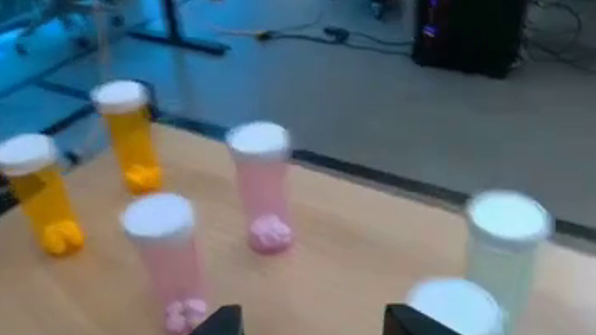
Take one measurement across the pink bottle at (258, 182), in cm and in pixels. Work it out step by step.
Actual span ≈ 6.5 cm
Opposite edges: (257, 122), (261, 253)
Apparent span = √((261 - 257)² + (253 - 122)²) = 131 px
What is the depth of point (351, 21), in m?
3.151
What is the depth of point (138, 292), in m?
0.261
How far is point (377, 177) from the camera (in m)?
1.976
